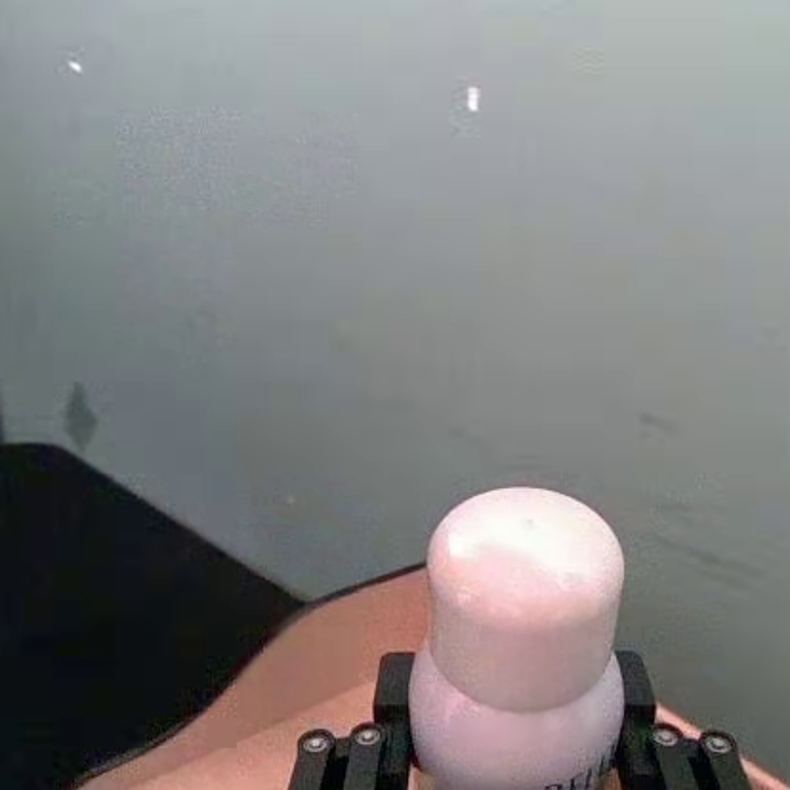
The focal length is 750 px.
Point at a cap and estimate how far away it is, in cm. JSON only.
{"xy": [525, 565], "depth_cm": 12.1}
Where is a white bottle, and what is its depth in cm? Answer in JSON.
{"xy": [516, 695], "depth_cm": 12.4}
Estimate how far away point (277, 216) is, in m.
0.509
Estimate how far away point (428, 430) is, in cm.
46.4
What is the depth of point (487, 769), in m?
0.128
